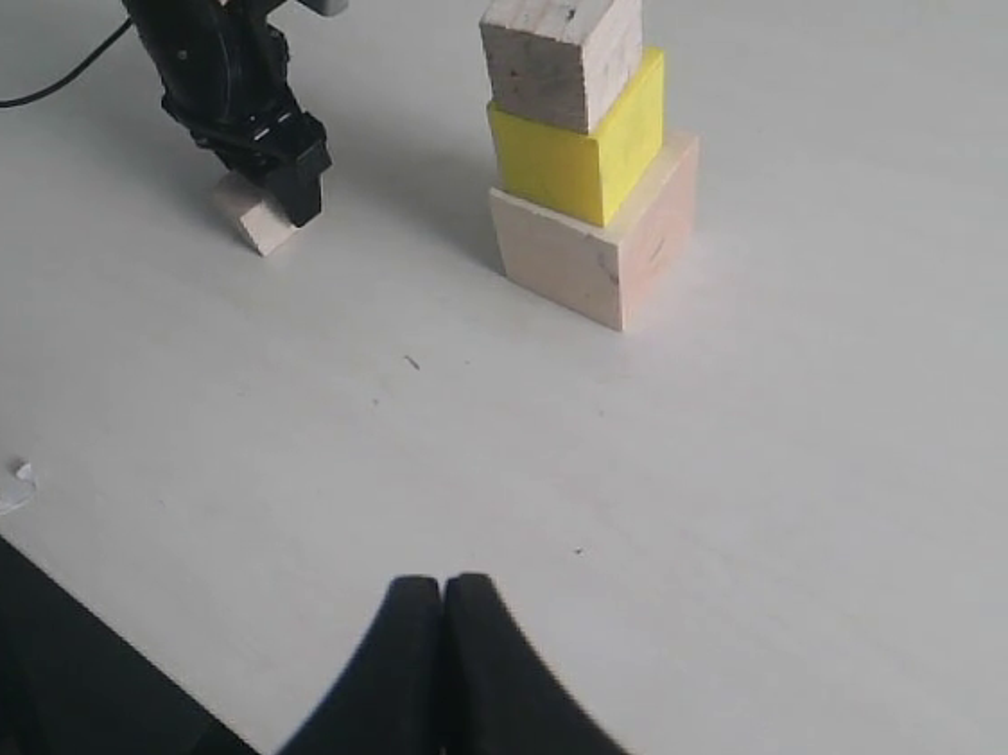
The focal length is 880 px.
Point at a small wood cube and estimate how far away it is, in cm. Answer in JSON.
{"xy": [564, 58], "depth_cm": 35.8}
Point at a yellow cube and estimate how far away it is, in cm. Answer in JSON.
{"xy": [567, 171], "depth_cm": 41.7}
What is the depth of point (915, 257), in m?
0.479
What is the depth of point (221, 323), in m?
0.566
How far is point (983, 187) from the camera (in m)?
0.490
